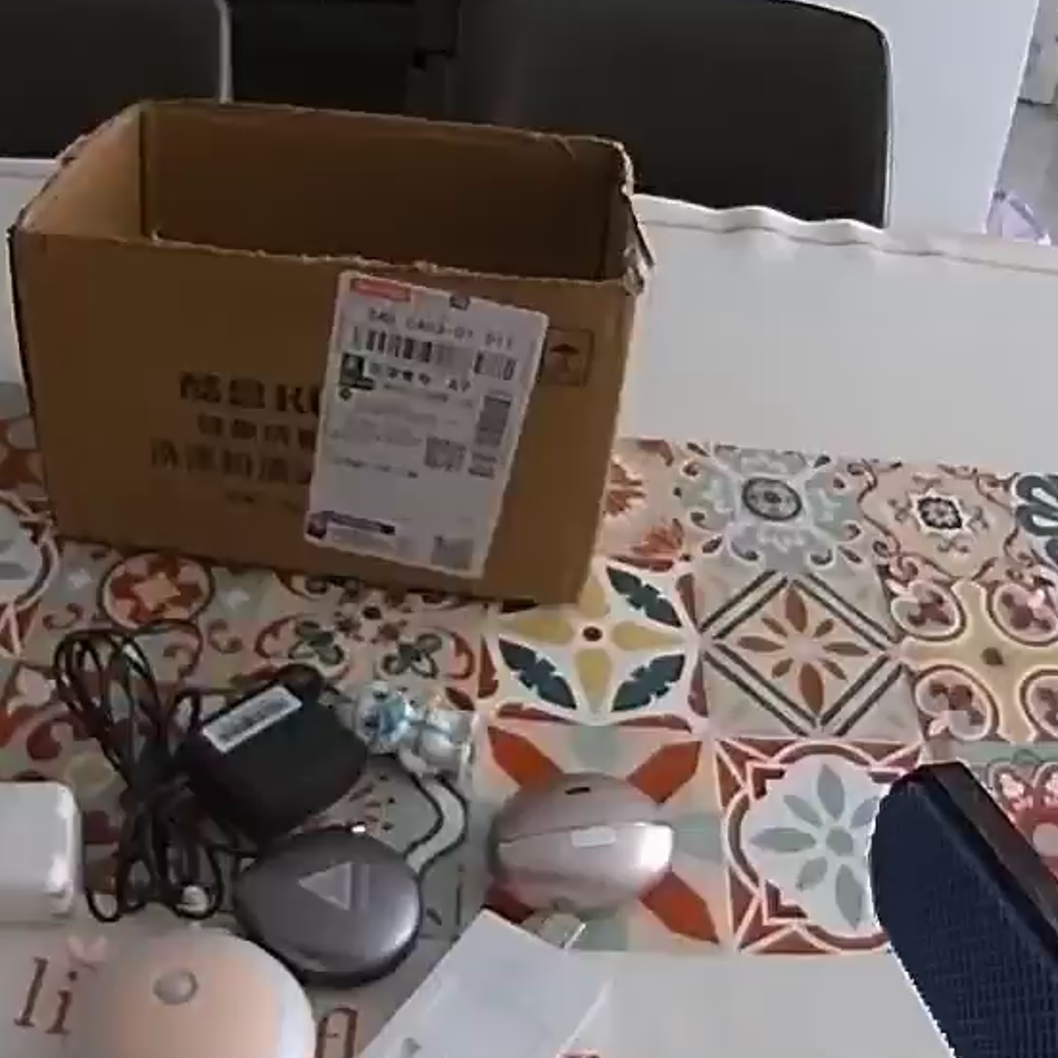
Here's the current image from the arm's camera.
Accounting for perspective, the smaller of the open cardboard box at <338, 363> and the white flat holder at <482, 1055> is the white flat holder.
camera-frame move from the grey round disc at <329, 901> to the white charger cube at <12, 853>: 0.102 metres to the left, 0.010 metres up and 0.005 metres forward
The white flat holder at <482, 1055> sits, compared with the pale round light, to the right in the photo.
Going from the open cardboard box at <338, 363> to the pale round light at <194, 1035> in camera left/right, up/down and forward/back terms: 0.037 metres to the left, 0.195 metres down and 0.126 metres back.
